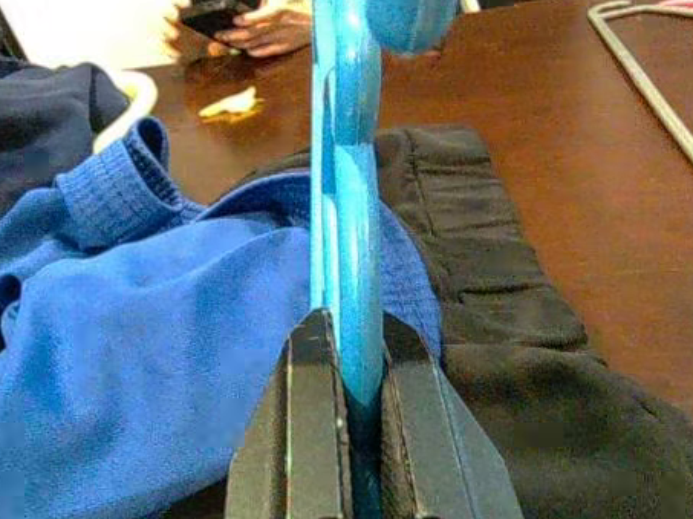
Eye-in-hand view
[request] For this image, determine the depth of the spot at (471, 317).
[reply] 24.5 cm.
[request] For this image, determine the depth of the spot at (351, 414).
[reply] 8.5 cm.
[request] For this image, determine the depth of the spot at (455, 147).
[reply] 37.5 cm.
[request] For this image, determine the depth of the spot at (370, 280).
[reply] 8.6 cm.
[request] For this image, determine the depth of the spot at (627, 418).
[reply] 16.8 cm.
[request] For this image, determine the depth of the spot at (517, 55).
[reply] 50.6 cm.
